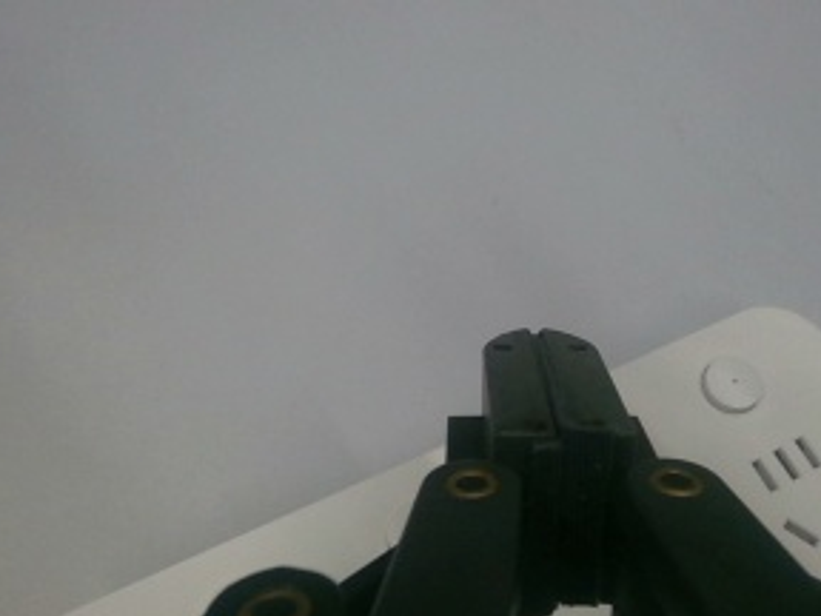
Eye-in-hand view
Tell me how wide the round button located at (x=731, y=386) is.
About 14 mm, judging by the image.

Camera-to-strip located at (x=791, y=471) range?
Roughly 140 mm.

Please report the distance between the lens and the round button located at (x=731, y=386).
Somewhere near 148 mm.

